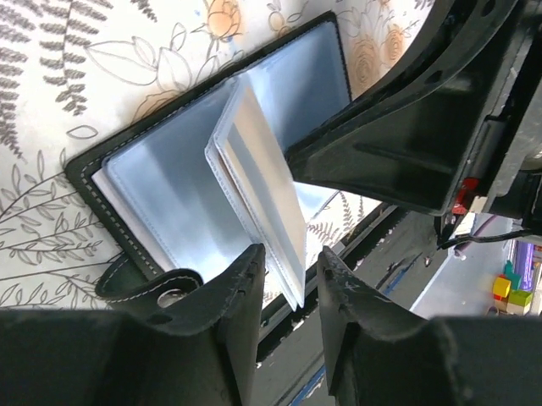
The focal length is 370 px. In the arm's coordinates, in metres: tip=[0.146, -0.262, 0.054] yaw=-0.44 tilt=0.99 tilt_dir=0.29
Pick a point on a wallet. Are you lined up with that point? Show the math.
Wallet: pixel (186, 186)
Spot straight below the gripper: (224, 229)
Offset right in the image ≈ -0.018 m
Offset up in the image ≈ 0.025 m
Image right, in the arm's axes = (cos(yaw), sin(yaw)) = (cos(-0.44), sin(-0.44)) = (0.905, -0.426)
Image up, in the arm's axes = (-sin(yaw), cos(yaw)) = (0.426, 0.905)
Move = offset right × image right + offset up × image up = -0.018 × (0.905, -0.426) + 0.025 × (0.426, 0.905) = (-0.006, 0.030) m
New position = tip + move = (0.146, -0.262) + (-0.006, 0.030) = (0.140, -0.232) m
Distance to move = √((-0.006)² + 0.030²) = 0.031 m
Lined up (within 0.02 m)? 0.031 ≥ 0.02, so no
